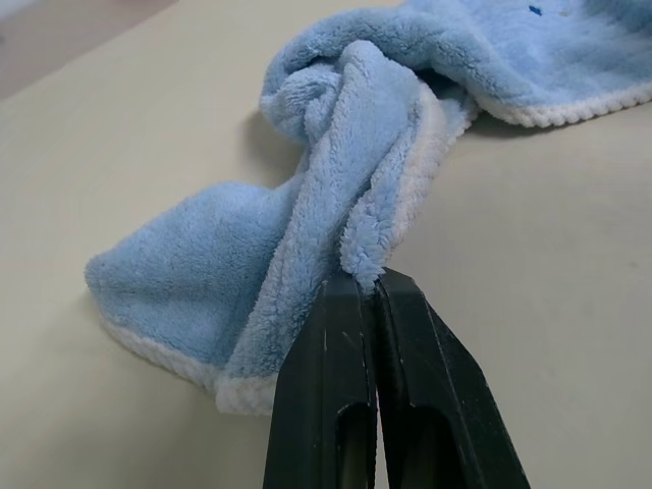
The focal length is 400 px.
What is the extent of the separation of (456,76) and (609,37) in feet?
0.34

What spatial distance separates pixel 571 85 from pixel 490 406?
7.15 inches

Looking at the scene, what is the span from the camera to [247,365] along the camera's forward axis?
107 mm

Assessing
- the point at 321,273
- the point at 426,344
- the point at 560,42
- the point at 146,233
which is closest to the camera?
the point at 426,344

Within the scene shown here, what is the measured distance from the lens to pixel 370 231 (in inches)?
3.58

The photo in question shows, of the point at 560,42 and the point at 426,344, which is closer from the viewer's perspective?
the point at 426,344

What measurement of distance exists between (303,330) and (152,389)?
0.09 metres

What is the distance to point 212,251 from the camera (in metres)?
0.13

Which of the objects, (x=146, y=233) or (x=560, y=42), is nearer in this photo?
(x=146, y=233)

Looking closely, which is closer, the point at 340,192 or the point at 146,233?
the point at 340,192

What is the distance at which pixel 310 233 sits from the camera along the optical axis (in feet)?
0.33

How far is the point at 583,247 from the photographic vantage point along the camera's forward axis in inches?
5.66

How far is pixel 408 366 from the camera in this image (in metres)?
0.06

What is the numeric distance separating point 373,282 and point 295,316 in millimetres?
25

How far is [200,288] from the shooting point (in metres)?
0.13

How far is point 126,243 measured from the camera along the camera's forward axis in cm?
13.9

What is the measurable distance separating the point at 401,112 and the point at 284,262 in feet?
0.19

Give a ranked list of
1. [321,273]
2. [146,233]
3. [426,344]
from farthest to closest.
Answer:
[146,233], [321,273], [426,344]

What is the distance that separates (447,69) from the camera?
0.533ft

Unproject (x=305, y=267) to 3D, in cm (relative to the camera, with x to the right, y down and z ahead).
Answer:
(-0.5, 0.5, 9.9)

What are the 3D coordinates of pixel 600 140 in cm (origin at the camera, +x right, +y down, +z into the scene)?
(11.9, -4.6, 17.2)

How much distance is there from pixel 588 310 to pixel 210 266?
4.84 inches

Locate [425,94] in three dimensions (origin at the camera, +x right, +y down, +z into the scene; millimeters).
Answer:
(34, -51, 134)
